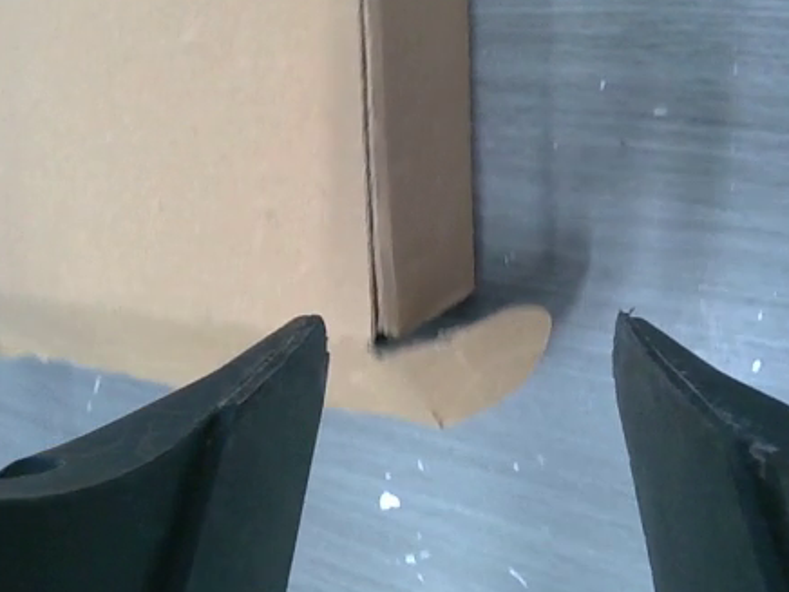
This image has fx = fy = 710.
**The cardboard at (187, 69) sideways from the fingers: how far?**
9.2 centimeters left

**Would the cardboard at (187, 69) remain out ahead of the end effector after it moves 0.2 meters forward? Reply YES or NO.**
NO

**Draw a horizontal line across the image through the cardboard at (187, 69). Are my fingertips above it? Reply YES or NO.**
NO

